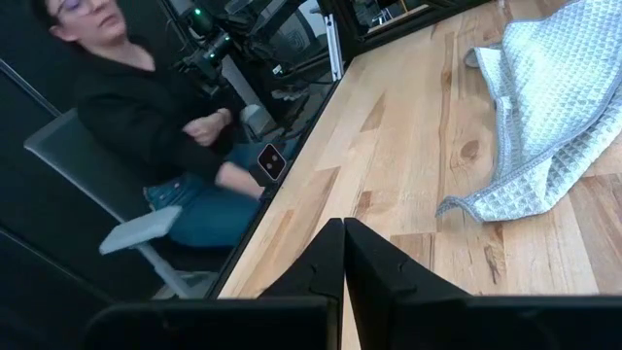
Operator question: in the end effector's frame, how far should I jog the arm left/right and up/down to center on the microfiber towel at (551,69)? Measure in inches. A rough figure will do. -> right by 9 inches; up by 2 inches
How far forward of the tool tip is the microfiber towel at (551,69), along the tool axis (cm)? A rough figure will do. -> 24 centimeters
